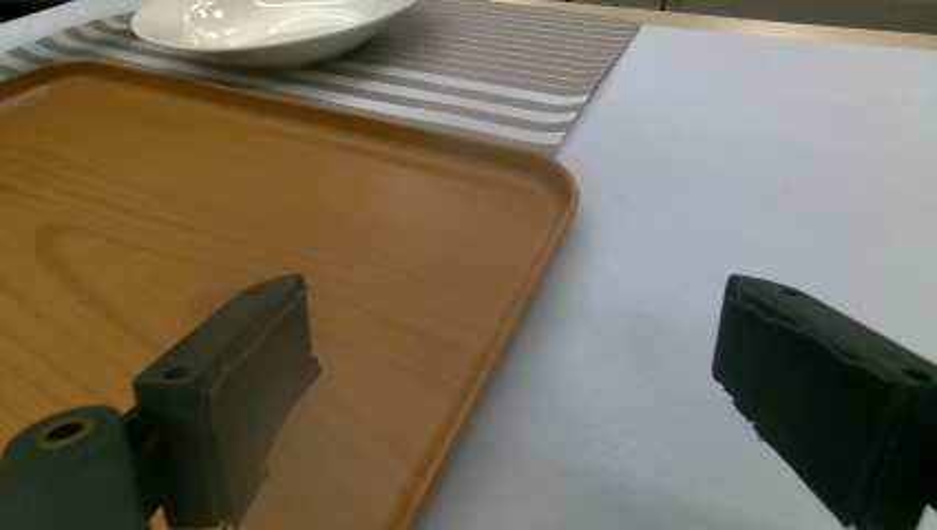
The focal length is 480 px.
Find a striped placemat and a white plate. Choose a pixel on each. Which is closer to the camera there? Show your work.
Striped placemat: pixel (476, 67), depth ≈ 31.4 cm
White plate: pixel (301, 25), depth ≈ 37.9 cm
Comparison: 31.4 < 37.9
Closer: striped placemat
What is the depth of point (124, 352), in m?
0.16
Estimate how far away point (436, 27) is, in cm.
36.8
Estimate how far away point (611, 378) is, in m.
0.15
